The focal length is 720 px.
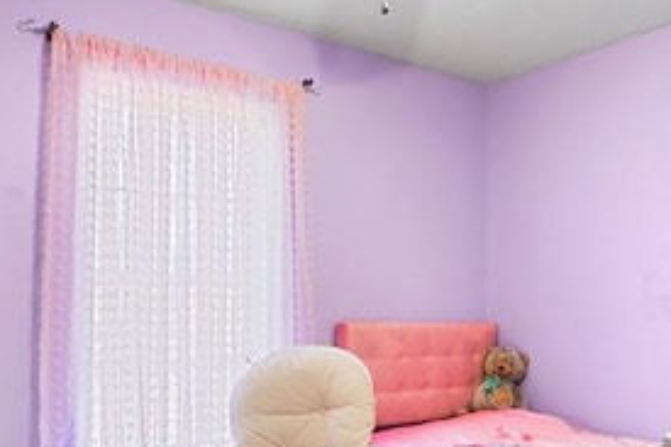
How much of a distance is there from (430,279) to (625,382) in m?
1.21

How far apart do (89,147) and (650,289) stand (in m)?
2.62

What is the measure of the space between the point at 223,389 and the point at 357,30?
1851 millimetres

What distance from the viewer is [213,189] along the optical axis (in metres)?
3.34

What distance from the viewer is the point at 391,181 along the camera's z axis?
399 cm

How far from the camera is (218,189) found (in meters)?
3.36

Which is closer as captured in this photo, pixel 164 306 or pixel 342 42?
pixel 164 306

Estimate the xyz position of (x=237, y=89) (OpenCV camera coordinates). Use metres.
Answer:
(-0.43, -0.60, 3.46)

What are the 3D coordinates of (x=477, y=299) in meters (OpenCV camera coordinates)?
(0.87, 0.47, 4.31)

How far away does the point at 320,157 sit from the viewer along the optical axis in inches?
148

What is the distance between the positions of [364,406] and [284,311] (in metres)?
0.70

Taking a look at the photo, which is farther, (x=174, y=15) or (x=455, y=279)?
(x=455, y=279)

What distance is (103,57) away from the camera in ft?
10.4

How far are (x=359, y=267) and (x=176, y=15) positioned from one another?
148cm

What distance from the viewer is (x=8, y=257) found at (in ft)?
9.69

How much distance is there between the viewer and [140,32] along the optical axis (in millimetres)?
3319

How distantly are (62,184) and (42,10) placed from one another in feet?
2.30

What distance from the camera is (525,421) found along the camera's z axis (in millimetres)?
3599

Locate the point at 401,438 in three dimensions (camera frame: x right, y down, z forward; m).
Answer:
(0.33, 1.05, 3.41)

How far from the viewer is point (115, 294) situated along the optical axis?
3.07 metres
